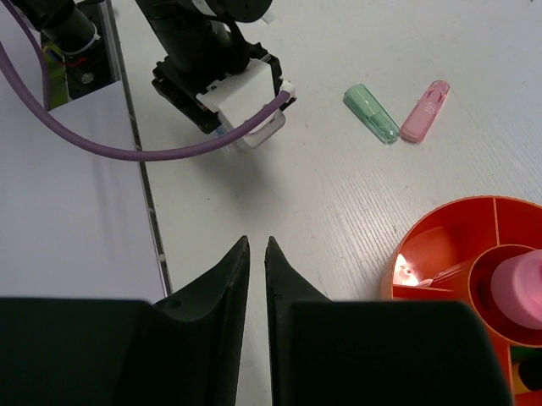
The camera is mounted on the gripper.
Could you tell me the width of the pink marker at (415, 128)? Reply in plain English. Answer: It's about 2.5 cm across.
what depth is the pink marker at (415, 128) at
Reply in plain English. Answer: 36.9 cm from the camera.
